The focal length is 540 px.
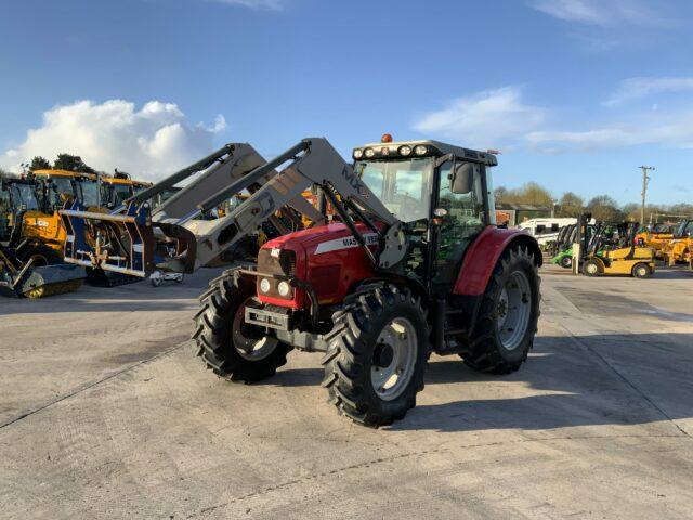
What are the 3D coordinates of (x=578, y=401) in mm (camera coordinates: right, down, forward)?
(2250, 1369, 5238)

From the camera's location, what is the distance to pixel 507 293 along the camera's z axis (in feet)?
21.6

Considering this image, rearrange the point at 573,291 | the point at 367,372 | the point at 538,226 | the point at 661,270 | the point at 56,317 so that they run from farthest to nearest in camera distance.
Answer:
the point at 538,226
the point at 661,270
the point at 573,291
the point at 56,317
the point at 367,372

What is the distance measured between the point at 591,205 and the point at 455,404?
7741 cm

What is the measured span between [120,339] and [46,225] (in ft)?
23.9

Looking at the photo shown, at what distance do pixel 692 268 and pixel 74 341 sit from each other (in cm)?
2425

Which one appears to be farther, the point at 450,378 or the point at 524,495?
the point at 450,378

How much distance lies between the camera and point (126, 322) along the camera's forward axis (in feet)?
27.9

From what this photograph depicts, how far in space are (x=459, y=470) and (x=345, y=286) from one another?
5.98 feet

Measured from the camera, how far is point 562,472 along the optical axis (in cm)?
370

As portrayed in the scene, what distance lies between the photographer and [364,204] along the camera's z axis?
475cm

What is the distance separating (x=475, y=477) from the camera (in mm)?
3602

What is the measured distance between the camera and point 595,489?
348cm

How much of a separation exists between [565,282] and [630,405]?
13.6m

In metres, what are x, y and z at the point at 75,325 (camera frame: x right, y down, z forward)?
(-4.08, 0.98, 8.12)

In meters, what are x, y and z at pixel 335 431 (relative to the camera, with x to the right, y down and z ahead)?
(-0.09, 1.36, 4.30)

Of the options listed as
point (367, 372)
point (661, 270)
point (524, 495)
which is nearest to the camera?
point (524, 495)

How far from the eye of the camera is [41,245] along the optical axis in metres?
12.2

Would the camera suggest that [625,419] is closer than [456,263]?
Yes

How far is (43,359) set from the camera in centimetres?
619

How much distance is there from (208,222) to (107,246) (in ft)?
2.94

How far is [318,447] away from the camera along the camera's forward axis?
398 centimetres

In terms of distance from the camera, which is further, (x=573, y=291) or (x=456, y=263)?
(x=573, y=291)
